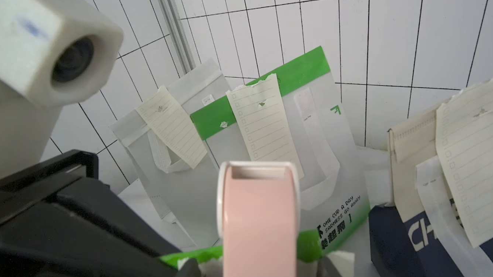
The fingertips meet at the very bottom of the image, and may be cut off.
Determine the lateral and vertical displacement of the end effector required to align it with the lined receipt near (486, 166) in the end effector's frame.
right by 19.0 cm, then down by 2.9 cm
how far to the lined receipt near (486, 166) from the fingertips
22.2 cm
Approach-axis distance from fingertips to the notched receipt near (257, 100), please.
22.6 cm
